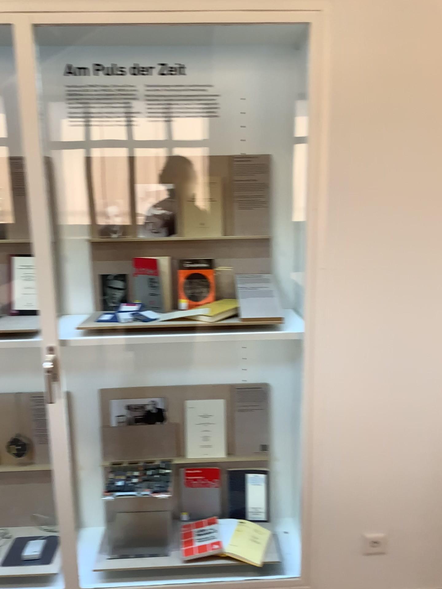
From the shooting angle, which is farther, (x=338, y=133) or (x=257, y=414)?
(x=257, y=414)

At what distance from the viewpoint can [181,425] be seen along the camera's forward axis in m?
2.09

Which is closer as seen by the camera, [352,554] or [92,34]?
[92,34]

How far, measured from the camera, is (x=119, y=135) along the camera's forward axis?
6.16ft

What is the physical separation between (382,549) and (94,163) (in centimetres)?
184

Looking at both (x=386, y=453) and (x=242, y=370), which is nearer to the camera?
(x=386, y=453)

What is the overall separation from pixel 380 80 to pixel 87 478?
192 centimetres

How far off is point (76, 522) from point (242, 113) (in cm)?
181

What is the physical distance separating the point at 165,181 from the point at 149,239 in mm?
233

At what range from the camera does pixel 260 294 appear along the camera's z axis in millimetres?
1920

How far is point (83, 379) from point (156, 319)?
0.56 m

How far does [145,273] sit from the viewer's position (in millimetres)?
1886

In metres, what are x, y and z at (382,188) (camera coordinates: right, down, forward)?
(0.53, -0.32, 1.59)

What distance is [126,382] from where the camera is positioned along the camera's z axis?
2.07 metres

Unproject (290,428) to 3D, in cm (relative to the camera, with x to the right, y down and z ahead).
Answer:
(30, 61, 212)

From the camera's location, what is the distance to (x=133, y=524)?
2.17m

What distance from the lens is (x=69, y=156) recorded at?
1.87 metres

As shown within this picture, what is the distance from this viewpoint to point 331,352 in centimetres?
169

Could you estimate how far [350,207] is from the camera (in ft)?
5.24

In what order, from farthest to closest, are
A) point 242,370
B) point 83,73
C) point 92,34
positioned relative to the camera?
point 242,370 > point 83,73 > point 92,34

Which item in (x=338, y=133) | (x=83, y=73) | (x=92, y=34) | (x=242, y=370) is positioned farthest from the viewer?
(x=242, y=370)

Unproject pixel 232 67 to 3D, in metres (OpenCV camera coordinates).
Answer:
(0.05, -0.84, 1.85)

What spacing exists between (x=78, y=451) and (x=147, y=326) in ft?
2.53
